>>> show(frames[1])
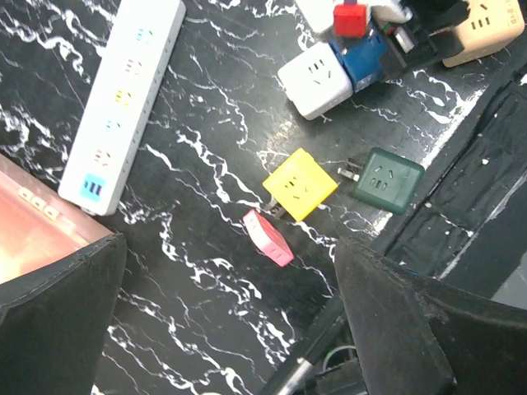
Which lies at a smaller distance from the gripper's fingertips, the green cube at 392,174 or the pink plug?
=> the pink plug
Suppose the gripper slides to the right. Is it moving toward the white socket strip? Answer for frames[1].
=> no
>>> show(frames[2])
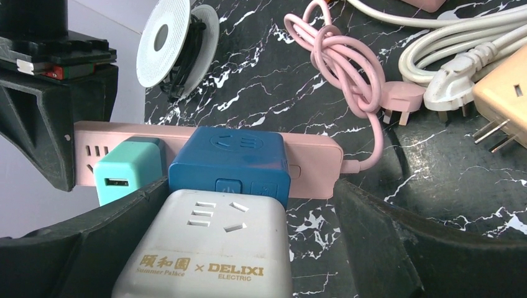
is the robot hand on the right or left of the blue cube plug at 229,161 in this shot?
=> right
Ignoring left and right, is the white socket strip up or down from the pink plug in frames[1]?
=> up
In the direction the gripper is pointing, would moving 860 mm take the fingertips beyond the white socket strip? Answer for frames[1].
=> yes
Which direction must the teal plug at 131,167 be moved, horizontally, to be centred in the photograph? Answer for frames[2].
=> right
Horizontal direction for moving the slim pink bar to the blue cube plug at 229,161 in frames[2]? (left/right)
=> left
